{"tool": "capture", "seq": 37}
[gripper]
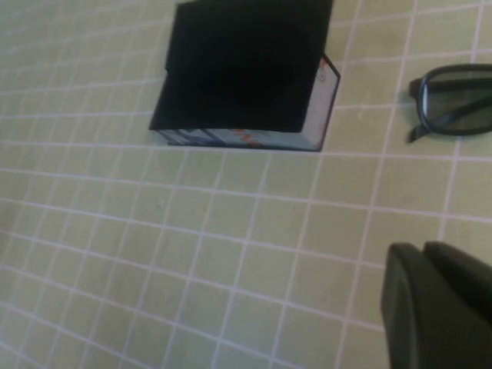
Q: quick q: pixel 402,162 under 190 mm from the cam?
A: No.
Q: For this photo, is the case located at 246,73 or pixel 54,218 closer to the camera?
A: The case located at 246,73.
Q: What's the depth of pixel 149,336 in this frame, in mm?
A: 416 mm.
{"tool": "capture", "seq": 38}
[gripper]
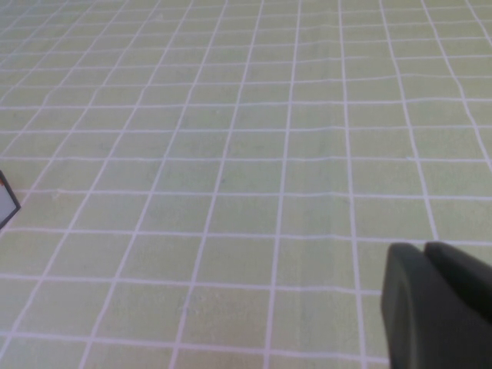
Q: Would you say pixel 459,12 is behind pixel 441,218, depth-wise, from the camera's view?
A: Yes.
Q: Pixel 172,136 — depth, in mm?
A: 418 mm.
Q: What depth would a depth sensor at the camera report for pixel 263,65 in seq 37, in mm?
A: 385 mm.
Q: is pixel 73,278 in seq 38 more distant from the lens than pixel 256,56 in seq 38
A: No.
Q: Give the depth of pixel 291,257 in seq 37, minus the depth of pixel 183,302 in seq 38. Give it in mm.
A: 84 mm.
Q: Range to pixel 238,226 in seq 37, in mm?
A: 400 mm.
